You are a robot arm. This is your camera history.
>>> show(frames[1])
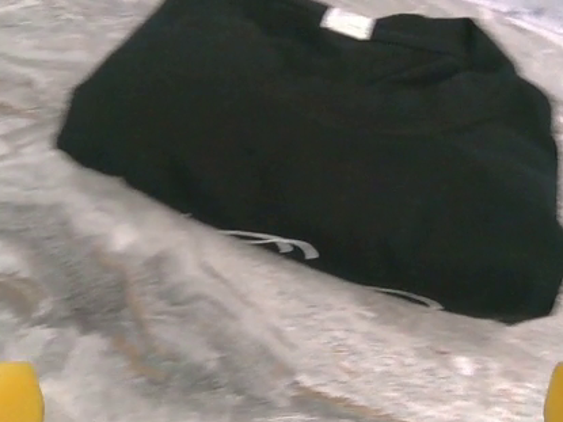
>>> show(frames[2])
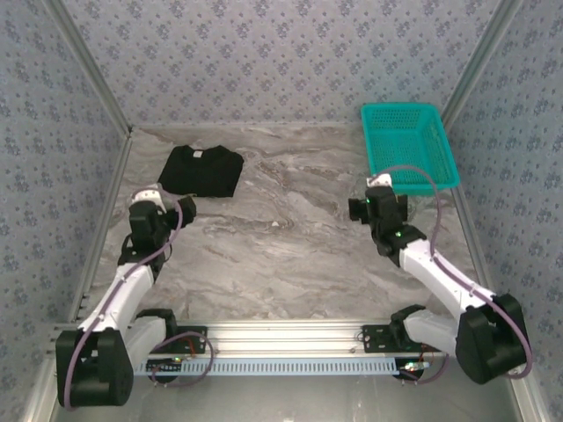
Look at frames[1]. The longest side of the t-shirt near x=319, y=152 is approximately 23.2 centimeters.
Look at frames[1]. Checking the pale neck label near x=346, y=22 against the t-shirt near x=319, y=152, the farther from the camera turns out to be the pale neck label.
